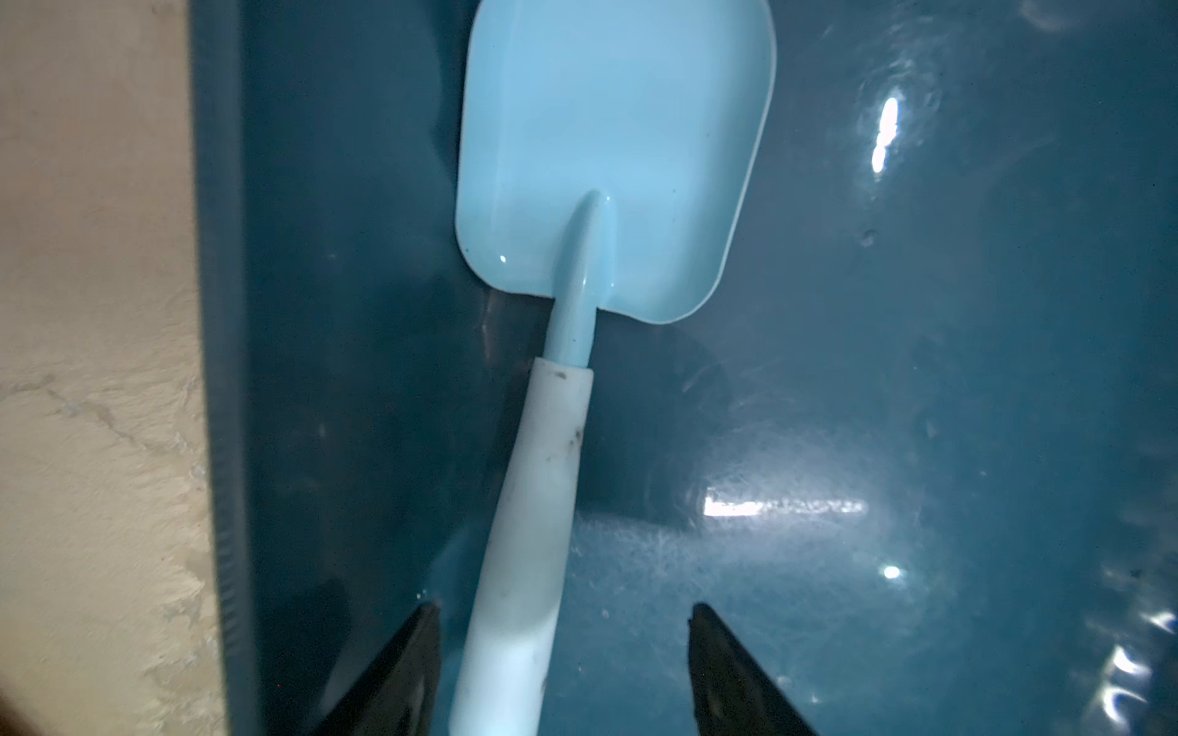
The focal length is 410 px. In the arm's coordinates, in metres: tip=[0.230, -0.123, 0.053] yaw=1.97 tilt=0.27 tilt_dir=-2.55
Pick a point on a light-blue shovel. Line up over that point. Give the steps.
Light-blue shovel: pixel (612, 160)
Spot straight below the gripper: (574, 561)
Error right in the picture: about 0.009 m
Error up in the picture: about 0.094 m
Picture right, in the arm's axes = (cos(yaw), sin(yaw)) = (cos(1.97), sin(1.97)) = (-0.389, 0.921)
Picture up, in the arm's axes = (-sin(yaw), cos(yaw)) = (-0.921, -0.389)
Move = error right * picture right + error up * picture up = 0.009 * (-0.389, 0.921) + 0.094 * (-0.921, -0.389) = (-0.090, -0.028) m
New position = tip + move = (0.230, -0.123) + (-0.090, -0.028) = (0.140, -0.151) m
Length of the move = sqrt((-0.090)^2 + (-0.028)^2) = 0.094 m
Lined up before moving (within 0.02 m)? 0.094 >= 0.02, so no
